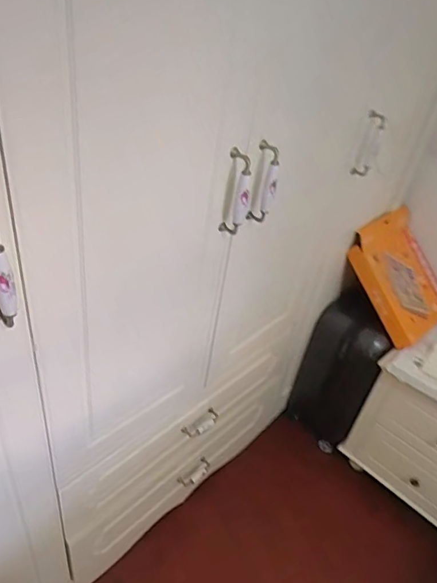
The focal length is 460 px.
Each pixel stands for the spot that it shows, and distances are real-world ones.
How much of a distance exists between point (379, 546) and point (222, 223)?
1.319 m

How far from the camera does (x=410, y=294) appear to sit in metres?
1.404

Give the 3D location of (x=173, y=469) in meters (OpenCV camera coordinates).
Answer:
(-0.125, 0.493, 1.230)

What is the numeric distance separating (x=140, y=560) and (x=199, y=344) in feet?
2.617

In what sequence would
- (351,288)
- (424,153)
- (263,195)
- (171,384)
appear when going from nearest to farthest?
(263,195), (171,384), (424,153), (351,288)

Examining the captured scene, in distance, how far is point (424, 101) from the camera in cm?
121.6

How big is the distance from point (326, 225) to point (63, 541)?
98.1 centimetres

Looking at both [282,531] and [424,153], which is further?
[282,531]

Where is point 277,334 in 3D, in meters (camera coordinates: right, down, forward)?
(0.165, 0.121, 1.282)

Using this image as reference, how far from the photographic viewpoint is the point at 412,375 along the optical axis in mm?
1278

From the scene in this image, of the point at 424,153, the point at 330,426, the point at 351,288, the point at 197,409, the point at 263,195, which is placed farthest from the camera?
the point at 330,426

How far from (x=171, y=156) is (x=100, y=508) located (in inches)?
31.79

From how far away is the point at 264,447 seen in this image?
5.591 ft

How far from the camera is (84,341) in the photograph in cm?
66.2

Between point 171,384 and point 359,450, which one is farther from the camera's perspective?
point 359,450

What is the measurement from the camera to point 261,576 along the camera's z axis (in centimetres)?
136.8

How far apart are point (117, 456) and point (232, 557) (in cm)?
68.9

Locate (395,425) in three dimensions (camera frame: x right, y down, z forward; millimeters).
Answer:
(545, 412, 1411)

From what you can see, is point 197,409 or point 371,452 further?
point 371,452

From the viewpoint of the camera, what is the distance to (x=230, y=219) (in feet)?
2.527

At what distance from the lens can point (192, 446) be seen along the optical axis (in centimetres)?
124.9

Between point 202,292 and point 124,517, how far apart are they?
0.675 m

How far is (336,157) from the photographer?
1.078m
